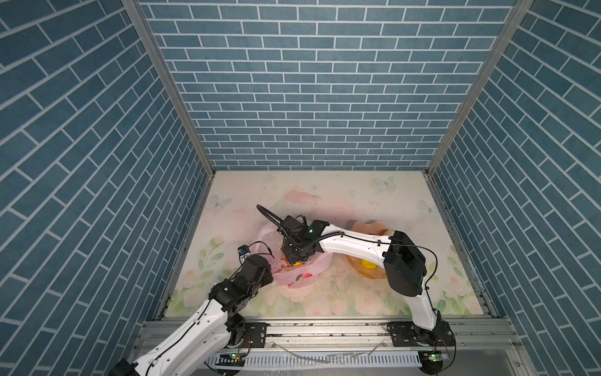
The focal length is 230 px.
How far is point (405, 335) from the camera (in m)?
0.747
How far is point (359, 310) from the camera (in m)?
0.808
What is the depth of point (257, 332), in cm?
75.1
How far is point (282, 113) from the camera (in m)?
1.008
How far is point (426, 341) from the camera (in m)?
0.661
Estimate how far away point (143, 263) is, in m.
0.771
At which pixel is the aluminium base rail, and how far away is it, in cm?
(290, 345), 74.2 cm
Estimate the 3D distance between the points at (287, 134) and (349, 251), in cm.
70.1
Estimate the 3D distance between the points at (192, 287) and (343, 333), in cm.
56.8
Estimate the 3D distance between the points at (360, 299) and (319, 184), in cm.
57.7
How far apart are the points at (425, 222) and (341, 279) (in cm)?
48.0
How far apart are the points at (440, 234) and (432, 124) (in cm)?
49.8
